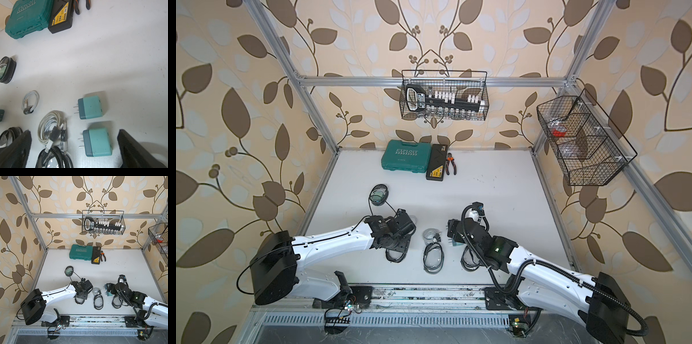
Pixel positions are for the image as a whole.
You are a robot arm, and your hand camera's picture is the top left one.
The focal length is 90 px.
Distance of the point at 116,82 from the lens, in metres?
Roughly 0.222 metres.
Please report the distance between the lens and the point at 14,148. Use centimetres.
Roughly 6.7 centimetres.
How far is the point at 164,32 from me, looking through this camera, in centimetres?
Roughly 22.1 centimetres.
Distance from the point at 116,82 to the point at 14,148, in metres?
Roughly 0.206 metres.
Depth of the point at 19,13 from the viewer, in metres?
Roughly 0.394 metres.
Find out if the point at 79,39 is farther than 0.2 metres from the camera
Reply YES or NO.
YES.
